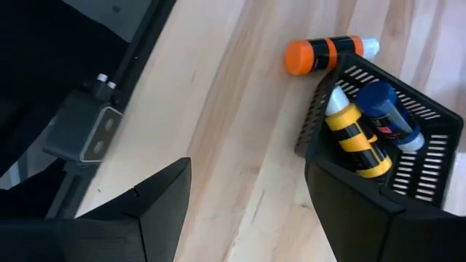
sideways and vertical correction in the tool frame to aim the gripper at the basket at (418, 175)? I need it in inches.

7.5 inches right; 3.1 inches down

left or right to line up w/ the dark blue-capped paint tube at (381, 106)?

Right

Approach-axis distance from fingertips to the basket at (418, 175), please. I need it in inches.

Approximately 5.0 inches

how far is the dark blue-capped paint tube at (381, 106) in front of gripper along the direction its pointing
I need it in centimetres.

Approximately 12.0 centimetres

